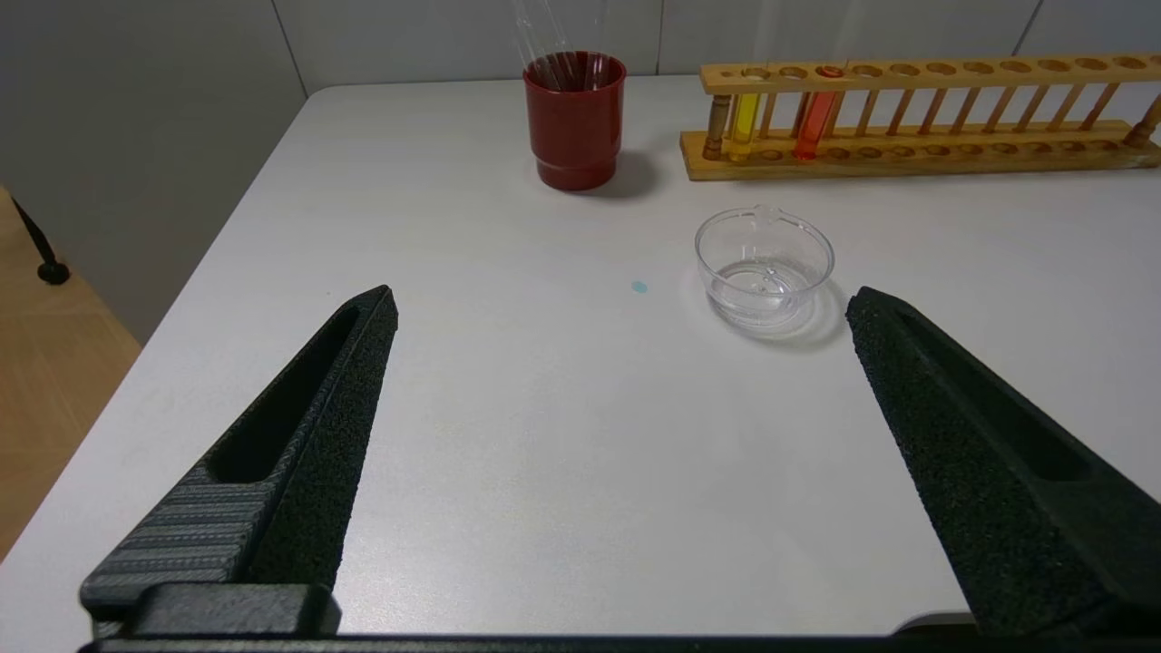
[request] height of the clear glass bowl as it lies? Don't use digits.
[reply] Three centimetres
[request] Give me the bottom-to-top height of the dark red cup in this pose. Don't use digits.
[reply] Eight centimetres
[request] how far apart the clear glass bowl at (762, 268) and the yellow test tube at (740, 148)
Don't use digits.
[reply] Fourteen centimetres
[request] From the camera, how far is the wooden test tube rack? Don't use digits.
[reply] Fifty-eight centimetres
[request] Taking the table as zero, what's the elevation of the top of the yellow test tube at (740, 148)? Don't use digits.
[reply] Six centimetres
